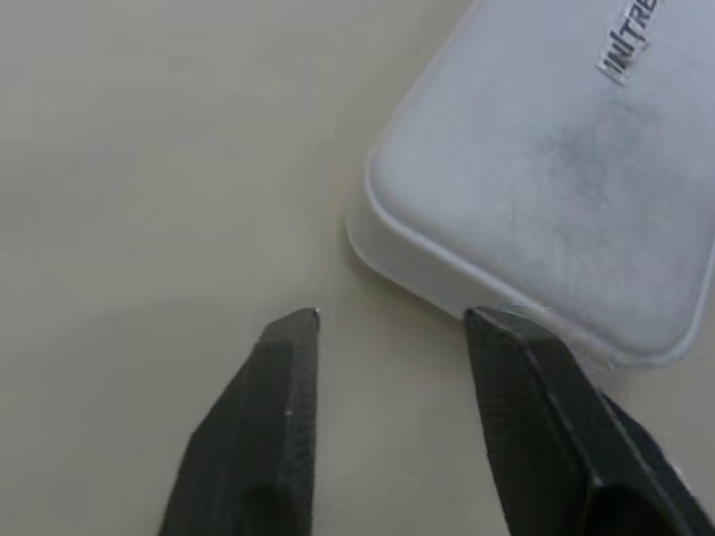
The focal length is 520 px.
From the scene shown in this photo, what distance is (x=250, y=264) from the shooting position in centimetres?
12.2

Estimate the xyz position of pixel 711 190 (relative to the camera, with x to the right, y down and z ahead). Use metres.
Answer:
(0.096, -0.021, 0.143)

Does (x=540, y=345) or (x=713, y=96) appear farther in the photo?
(x=713, y=96)

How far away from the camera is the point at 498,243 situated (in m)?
0.111

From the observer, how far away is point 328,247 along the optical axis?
0.128 m

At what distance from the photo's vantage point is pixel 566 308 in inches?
4.63

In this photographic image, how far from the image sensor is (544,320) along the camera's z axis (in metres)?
0.119

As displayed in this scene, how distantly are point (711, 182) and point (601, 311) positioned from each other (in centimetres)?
5.9

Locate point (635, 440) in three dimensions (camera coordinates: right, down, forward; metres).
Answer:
(0.034, 0.021, 0.063)

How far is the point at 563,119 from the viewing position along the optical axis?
12.8 centimetres

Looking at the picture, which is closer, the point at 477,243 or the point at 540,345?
the point at 540,345

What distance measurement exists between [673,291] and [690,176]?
1.56 inches

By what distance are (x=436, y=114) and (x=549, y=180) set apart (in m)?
0.031

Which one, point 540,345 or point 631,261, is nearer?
point 540,345

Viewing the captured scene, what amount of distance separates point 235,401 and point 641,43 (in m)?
0.148

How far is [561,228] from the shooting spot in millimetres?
116

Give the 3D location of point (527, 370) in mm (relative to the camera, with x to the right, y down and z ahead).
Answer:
(23, 14, 71)

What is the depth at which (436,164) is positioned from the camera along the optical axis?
4.61 inches

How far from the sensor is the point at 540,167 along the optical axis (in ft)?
0.397
